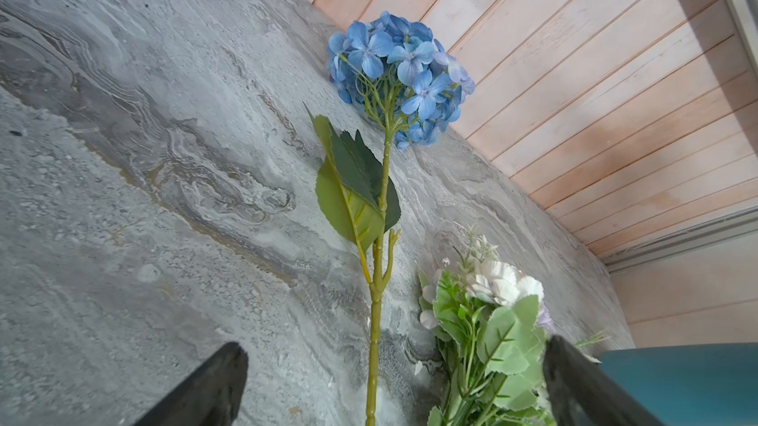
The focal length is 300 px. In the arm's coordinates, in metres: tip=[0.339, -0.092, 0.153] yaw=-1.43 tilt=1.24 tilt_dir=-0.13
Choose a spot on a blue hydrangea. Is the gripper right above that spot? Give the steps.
Blue hydrangea: at (384, 48)
Going straight down, the gripper lands at: (239, 401)
Offset right in the image ≈ 0.023 m
Offset up in the image ≈ 0.250 m
Image right, in the arm's axes = (cos(yaw), sin(yaw)) = (cos(-1.43), sin(-1.43)) = (0.140, -0.990)
Image up, in the arm's axes = (-sin(yaw), cos(yaw)) = (0.990, 0.140)
Move = offset right × image right + offset up × image up = 0.023 × (0.140, -0.990) + 0.250 × (0.990, 0.140) = (0.251, 0.012) m
Target = tip + move = (0.339, -0.092) + (0.251, 0.012) = (0.590, -0.080) m
Length of the move = √(0.251² + 0.012²) = 0.251 m
Lined up (within 0.02 m)? 0.251 ≥ 0.02, so no
